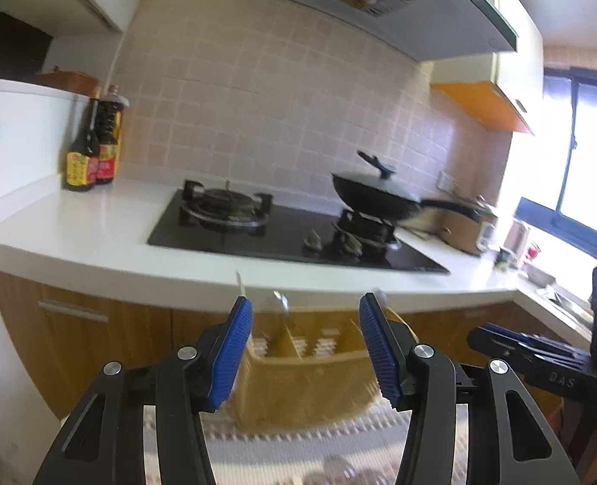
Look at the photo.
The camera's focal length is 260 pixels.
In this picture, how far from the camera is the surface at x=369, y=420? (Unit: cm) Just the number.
29.7
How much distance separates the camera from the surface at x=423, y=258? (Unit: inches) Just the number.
28.2
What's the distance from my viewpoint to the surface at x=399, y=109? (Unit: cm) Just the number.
95.7
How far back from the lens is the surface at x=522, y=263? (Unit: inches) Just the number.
40.5
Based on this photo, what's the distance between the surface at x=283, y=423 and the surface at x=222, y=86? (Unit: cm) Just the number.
89.8
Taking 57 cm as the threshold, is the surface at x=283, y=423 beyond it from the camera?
No.
